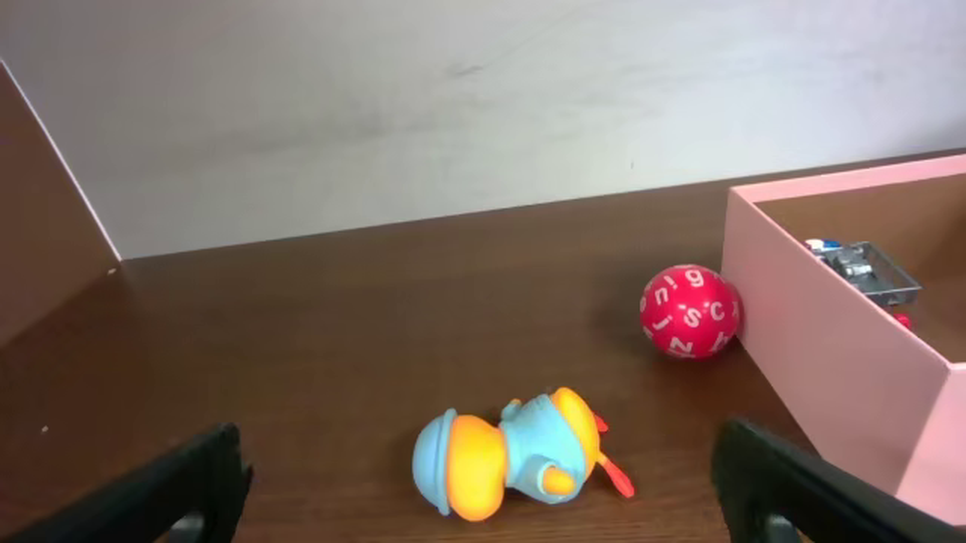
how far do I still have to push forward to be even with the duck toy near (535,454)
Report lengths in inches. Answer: The duck toy near (535,454): 4.4 in.
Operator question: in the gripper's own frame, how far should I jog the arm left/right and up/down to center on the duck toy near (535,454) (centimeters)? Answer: The sideways and vertical offset from the gripper's axis to the duck toy near (535,454) is 2.6 cm right and 12.0 cm down.
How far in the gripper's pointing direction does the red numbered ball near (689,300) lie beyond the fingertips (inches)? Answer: 8.2 in in the pointing direction.
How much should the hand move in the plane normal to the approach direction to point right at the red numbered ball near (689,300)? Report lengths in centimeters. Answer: The sideways and vertical offset from the gripper's axis to the red numbered ball near (689,300) is 13.3 cm right and 8.4 cm down.
